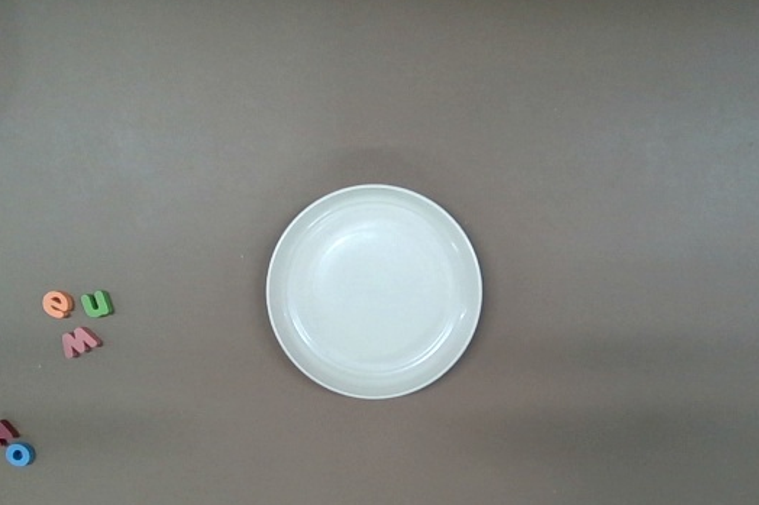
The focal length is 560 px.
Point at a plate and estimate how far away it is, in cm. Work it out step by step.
Position in the image: (375, 291)
Edges: (267, 292), (481, 292)
Size in the image = 481 - 267 = 214 px
Physical size ≈ 19.8 cm
Depth = focal length × physical size / size in the image = 560 × 19.8 / 214 = 51.8 cm
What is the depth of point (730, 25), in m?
0.489
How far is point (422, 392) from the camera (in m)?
0.558
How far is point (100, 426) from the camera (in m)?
0.576
